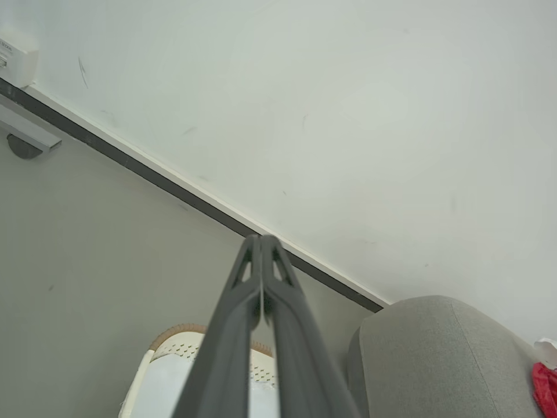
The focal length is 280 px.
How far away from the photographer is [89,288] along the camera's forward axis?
0.487m

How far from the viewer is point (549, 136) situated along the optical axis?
0.636 meters

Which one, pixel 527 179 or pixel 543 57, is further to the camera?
pixel 527 179

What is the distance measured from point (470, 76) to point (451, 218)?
34.9 centimetres

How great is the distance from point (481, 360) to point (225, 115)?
698mm

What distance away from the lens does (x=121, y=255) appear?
570 millimetres

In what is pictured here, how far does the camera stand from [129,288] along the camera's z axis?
53.6cm

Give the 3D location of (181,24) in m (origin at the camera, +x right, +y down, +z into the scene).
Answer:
(-0.191, -0.367, 0.551)

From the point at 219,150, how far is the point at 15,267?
0.472 m

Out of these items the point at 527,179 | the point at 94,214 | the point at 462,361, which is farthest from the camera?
the point at 527,179

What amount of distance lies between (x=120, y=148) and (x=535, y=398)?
3.246 ft

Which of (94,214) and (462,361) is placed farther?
(94,214)

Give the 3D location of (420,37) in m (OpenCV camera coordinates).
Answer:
(0.264, -0.320, 0.551)

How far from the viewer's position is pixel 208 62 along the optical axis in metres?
0.590

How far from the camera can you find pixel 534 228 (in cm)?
76.8

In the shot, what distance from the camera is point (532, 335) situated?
1.019 metres

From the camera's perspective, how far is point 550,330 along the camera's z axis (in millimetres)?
995

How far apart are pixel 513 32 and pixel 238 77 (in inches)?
20.40

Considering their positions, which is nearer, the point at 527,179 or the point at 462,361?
the point at 462,361

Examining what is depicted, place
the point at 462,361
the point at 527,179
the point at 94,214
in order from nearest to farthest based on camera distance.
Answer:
the point at 462,361 → the point at 94,214 → the point at 527,179

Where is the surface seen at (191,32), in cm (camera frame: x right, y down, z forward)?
(-17.4, -35.4, 55.9)

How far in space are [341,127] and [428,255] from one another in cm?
47.5

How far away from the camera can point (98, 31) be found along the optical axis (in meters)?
0.561
